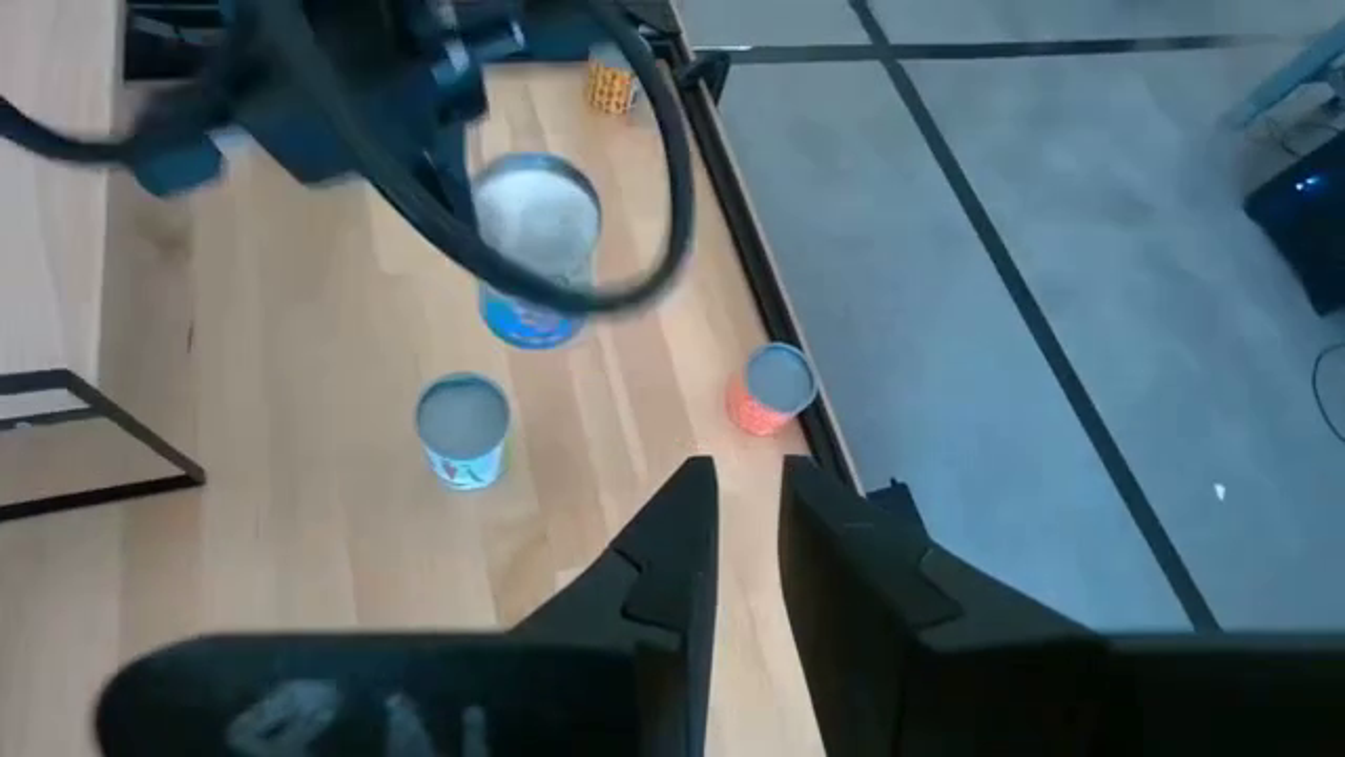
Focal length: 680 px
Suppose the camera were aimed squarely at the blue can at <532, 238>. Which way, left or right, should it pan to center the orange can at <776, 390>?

right

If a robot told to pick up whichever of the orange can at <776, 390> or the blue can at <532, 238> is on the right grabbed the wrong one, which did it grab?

the blue can

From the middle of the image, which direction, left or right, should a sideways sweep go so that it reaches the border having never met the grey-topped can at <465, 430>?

right

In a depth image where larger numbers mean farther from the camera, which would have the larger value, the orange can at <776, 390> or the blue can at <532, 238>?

the orange can

